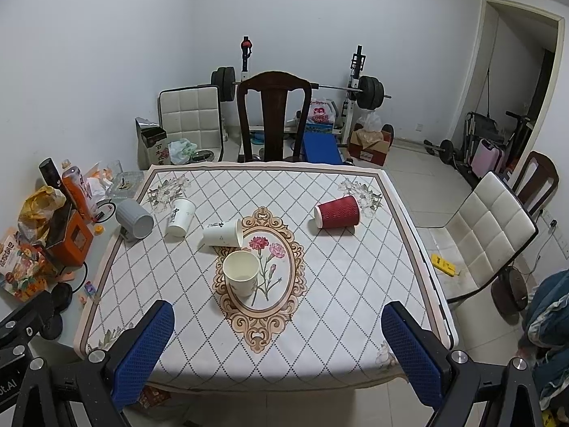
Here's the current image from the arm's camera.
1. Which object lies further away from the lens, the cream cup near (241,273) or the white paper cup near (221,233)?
The white paper cup.
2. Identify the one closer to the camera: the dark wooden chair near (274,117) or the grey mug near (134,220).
The grey mug.
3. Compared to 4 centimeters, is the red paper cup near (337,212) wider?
Yes.
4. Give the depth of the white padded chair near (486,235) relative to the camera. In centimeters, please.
Approx. 86.2 centimeters.
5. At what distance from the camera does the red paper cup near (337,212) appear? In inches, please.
Approx. 25.7 inches.
